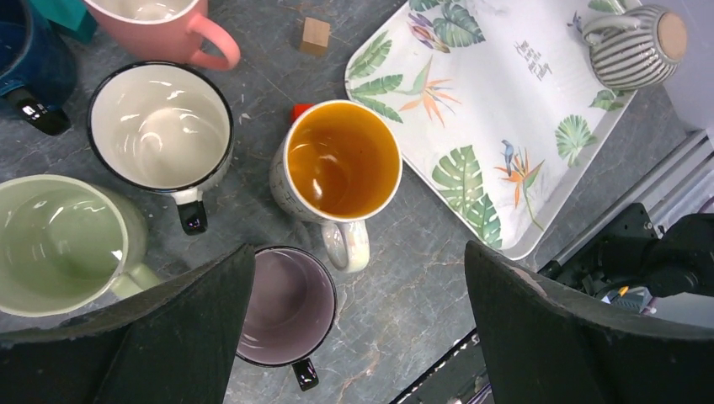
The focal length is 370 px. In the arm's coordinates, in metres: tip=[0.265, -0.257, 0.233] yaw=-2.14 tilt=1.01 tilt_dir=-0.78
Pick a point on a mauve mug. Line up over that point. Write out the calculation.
Mauve mug: at (293, 295)
Going straight down, the gripper lands at: (286, 241)
Error right in the picture ~ 0.007 m
Error up in the picture ~ -0.052 m
Picture right, in the arm's axes = (cos(yaw), sin(yaw)) = (cos(-2.14), sin(-2.14)) = (-0.539, -0.842)
Picture up, in the arm's axes = (-sin(yaw), cos(yaw)) = (0.842, -0.539)
Move = error right * picture right + error up * picture up = 0.007 * (-0.539, -0.842) + (-0.052) * (0.842, -0.539) = (-0.048, 0.022) m
Goal = tip + move = (0.265, -0.257) + (-0.048, 0.022) = (0.217, -0.235) m
Length of the move = sqrt((-0.048)**2 + 0.022**2) = 0.053 m
Lined up already (within 0.02 m)? 0.053 >= 0.02, so no
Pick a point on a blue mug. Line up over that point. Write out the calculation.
Blue mug: at (38, 67)
Going straight down, the gripper lands at: (286, 241)
Error right in the picture ~ -0.177 m
Error up in the picture ~ 0.118 m
Picture right, in the arm's axes = (cos(yaw), sin(yaw)) = (cos(-2.14), sin(-2.14)) = (-0.539, -0.842)
Picture up, in the arm's axes = (-sin(yaw), cos(yaw)) = (0.842, -0.539)
Move = error right * picture right + error up * picture up = -0.177 * (-0.539, -0.842) + 0.118 * (0.842, -0.539) = (0.195, 0.085) m
Goal = tip + move = (0.265, -0.257) + (0.195, 0.085) = (0.460, -0.172) m
Length of the move = sqrt(0.195**2 + 0.085**2) = 0.213 m
Lined up already (within 0.02 m)? 0.213 >= 0.02, so no
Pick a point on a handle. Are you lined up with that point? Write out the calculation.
Handle: at (201, 25)
Going straight down, the gripper lands at: (286, 241)
Error right in the picture ~ -0.075 m
Error up in the picture ~ 0.153 m
Picture right, in the arm's axes = (cos(yaw), sin(yaw)) = (cos(-2.14), sin(-2.14)) = (-0.539, -0.842)
Picture up, in the arm's axes = (-sin(yaw), cos(yaw)) = (0.842, -0.539)
Move = error right * picture right + error up * picture up = -0.075 * (-0.539, -0.842) + 0.153 * (0.842, -0.539) = (0.169, -0.019) m
Goal = tip + move = (0.265, -0.257) + (0.169, -0.019) = (0.434, -0.276) m
Length of the move = sqrt(0.169**2 + (-0.019)**2) = 0.170 m
Lined up (within 0.02 m)? 0.170 >= 0.02, so no
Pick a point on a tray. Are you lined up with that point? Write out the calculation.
Tray: at (471, 75)
Going straight down, the gripper lands at: (286, 241)
Error right in the picture ~ 0.212 m
Error up in the picture ~ 0.195 m
Picture right, in the arm's axes = (cos(yaw), sin(yaw)) = (cos(-2.14), sin(-2.14)) = (-0.539, -0.842)
Picture up, in the arm's axes = (-sin(yaw), cos(yaw)) = (0.842, -0.539)
Move = error right * picture right + error up * picture up = 0.212 * (-0.539, -0.842) + 0.195 * (0.842, -0.539) = (0.050, -0.284) m
Goal = tip + move = (0.265, -0.257) + (0.050, -0.284) = (0.315, -0.541) m
Length of the move = sqrt(0.050**2 + (-0.284)**2) = 0.288 m
Lined up (within 0.02 m)? 0.288 >= 0.02, so no
